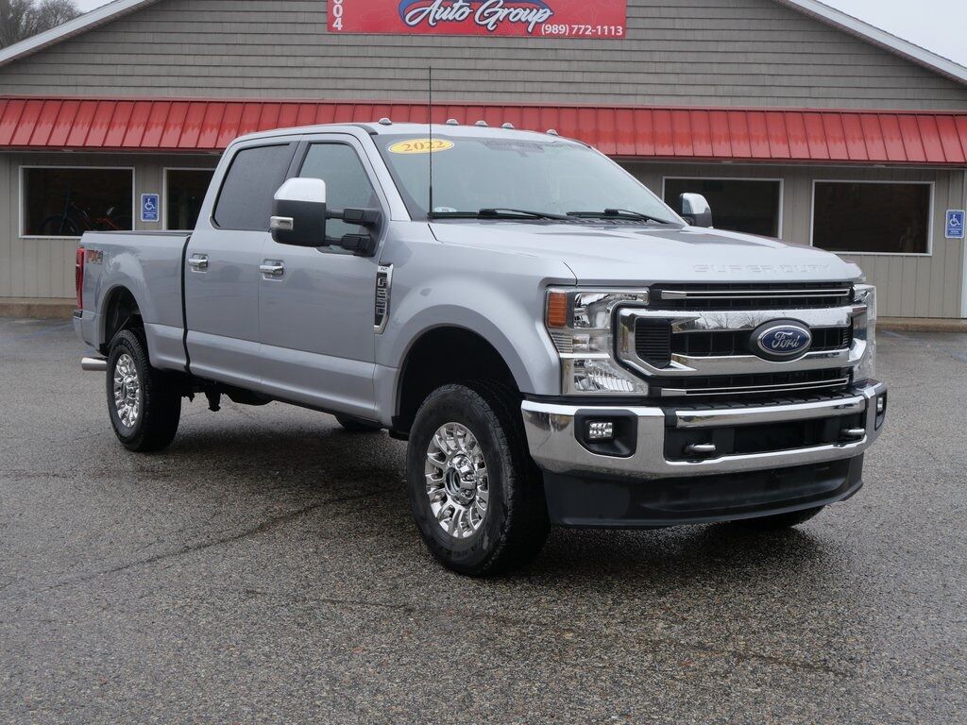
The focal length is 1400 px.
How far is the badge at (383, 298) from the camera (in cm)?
649.3
